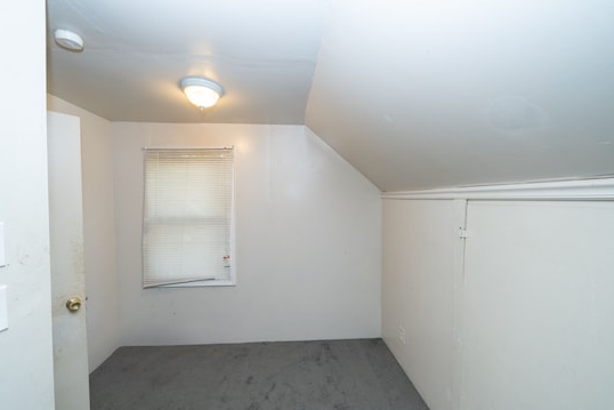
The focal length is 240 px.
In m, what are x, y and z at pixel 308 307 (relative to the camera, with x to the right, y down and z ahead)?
(0.00, 1.05, 2.41)

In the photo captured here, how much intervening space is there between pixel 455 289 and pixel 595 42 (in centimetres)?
122

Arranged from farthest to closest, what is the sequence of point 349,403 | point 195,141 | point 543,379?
point 195,141, point 349,403, point 543,379

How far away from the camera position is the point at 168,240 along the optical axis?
2240 mm

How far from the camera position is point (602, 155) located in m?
0.73

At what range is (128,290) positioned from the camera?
2199mm

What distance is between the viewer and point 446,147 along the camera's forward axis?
1.19 meters

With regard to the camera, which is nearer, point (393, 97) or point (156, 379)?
point (393, 97)

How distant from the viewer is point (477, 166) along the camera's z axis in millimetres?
1144

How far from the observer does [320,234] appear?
242 cm

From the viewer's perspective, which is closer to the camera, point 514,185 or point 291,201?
point 514,185

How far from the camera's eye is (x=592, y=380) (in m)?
0.79

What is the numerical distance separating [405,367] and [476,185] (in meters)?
1.60

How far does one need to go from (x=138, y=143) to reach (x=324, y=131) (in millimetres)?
1776

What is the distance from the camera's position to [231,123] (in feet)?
7.49

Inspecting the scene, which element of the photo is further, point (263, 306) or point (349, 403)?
point (263, 306)

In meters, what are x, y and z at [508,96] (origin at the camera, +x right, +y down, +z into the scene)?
(0.62, -0.33, 0.77)

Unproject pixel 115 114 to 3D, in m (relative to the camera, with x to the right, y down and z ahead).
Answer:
(-1.69, -0.79, 2.00)

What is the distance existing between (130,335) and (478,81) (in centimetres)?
315

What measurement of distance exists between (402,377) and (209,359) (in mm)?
1658

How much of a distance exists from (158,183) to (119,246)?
71 centimetres

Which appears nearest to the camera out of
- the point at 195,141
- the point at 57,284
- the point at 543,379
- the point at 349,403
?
the point at 543,379

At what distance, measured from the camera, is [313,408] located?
1635 mm
